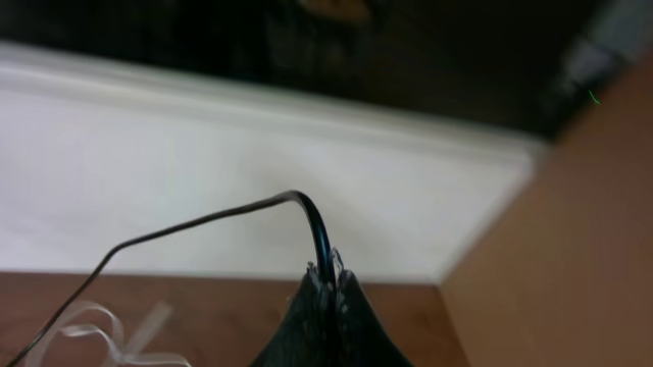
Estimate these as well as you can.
Between the surface at <467, 350> and the surface at <218, 229>, the greater distance from the camera belongs to the surface at <467, 350>.
Of the surface at <644, 265> and the surface at <550, 114>, the one sitting further away is the surface at <550, 114>.
From where the picture was taken, the surface at <131, 254> is about 0.559 metres away.
The depth of the surface at <558, 30> is 0.494 metres.
The range from the camera to the surface at <141, 223> is 0.514 metres.
